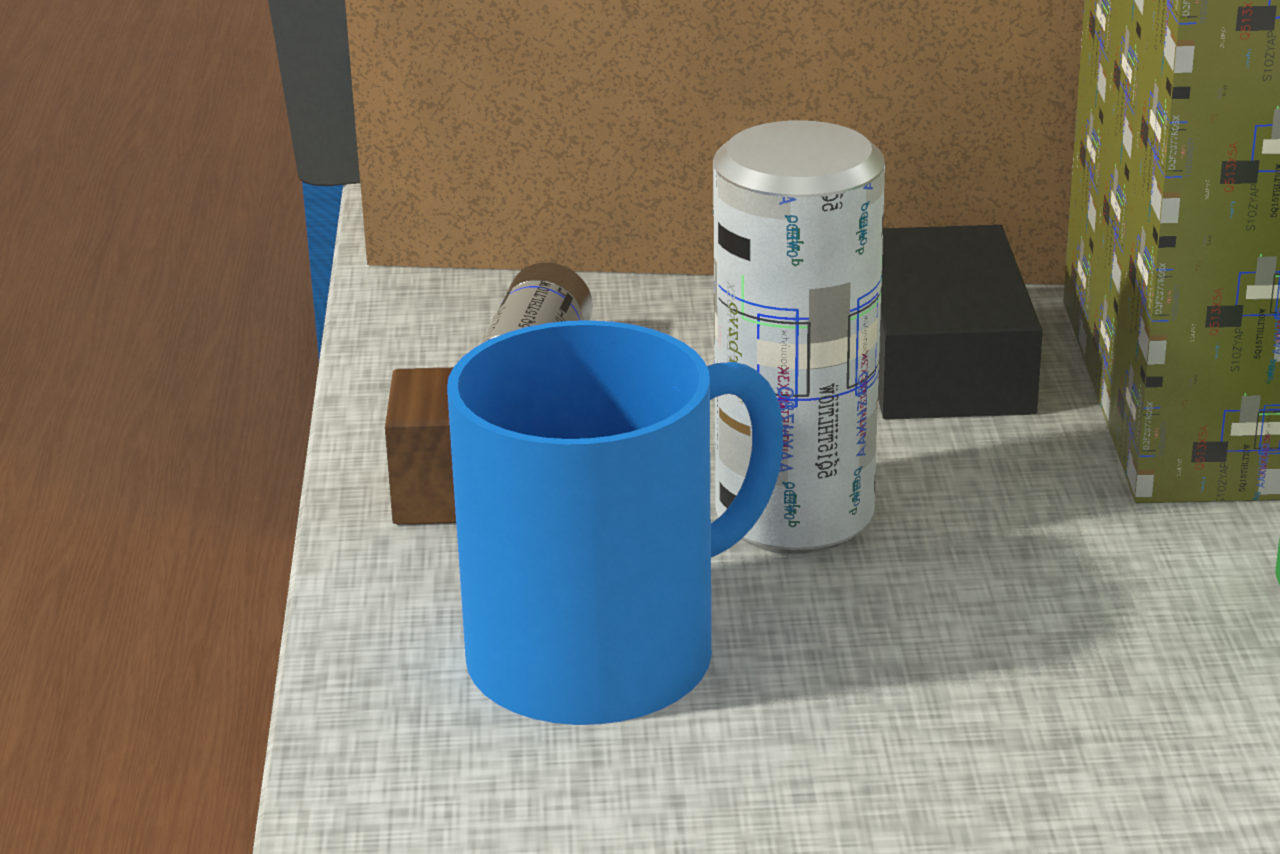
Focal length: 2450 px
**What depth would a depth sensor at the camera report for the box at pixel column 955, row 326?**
From where the picture was taken, the box at pixel column 955, row 326 is about 86.7 cm away.

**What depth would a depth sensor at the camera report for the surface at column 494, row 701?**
From where the picture was taken, the surface at column 494, row 701 is about 73.4 cm away.

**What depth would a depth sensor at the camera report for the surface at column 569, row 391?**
From where the picture was taken, the surface at column 569, row 391 is about 75.2 cm away.

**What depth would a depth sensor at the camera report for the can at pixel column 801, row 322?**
From where the picture was taken, the can at pixel column 801, row 322 is about 75.8 cm away.

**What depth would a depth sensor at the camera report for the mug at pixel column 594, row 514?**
From where the picture was taken, the mug at pixel column 594, row 514 is about 68.8 cm away.

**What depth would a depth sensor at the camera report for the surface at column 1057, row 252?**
From where the picture was taken, the surface at column 1057, row 252 is about 96.6 cm away.

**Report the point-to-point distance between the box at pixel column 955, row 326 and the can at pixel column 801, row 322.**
The box at pixel column 955, row 326 and the can at pixel column 801, row 322 are 12.5 cm apart.

